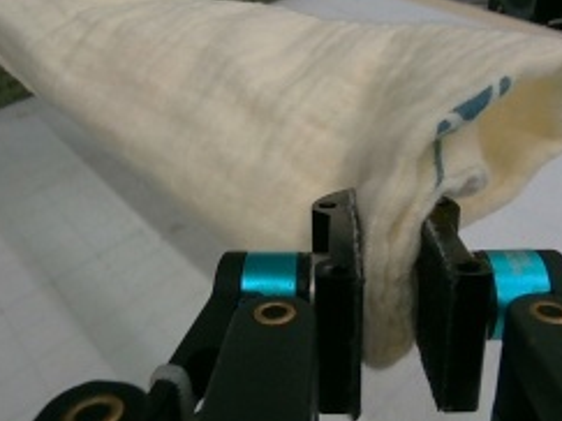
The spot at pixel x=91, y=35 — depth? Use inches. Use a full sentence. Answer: The spot at pixel x=91, y=35 is at a depth of 6.6 inches.
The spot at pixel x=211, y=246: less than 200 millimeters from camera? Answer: No
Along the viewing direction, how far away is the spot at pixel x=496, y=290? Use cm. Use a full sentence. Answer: From where the picture was taken, the spot at pixel x=496, y=290 is about 7.5 centimeters away.
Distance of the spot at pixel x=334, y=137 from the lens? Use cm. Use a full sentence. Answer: From the lens, the spot at pixel x=334, y=137 is about 11.3 centimeters away.
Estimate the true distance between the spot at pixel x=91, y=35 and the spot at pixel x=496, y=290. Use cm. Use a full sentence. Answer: The straight-line distance between the spot at pixel x=91, y=35 and the spot at pixel x=496, y=290 is 14.9 centimeters.
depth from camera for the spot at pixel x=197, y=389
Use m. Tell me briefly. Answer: The spot at pixel x=197, y=389 sits 0.070 meters from the camera.
